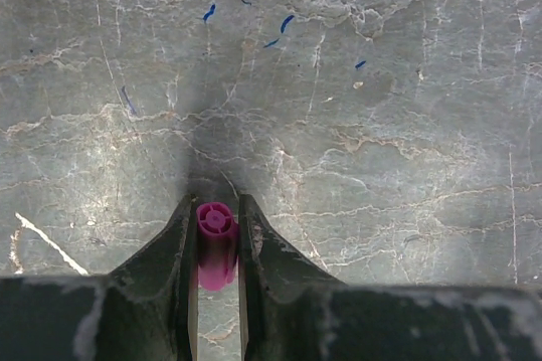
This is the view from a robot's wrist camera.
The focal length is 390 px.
fingertips to the pink cap at 216,249 under 1.3 centimeters? True or false? false
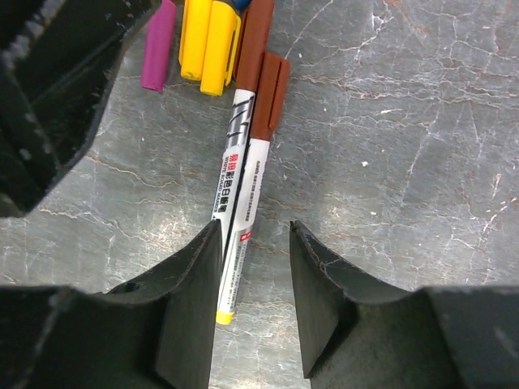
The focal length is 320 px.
fingertips to the brown cap under 22 centimeters? True or false? true
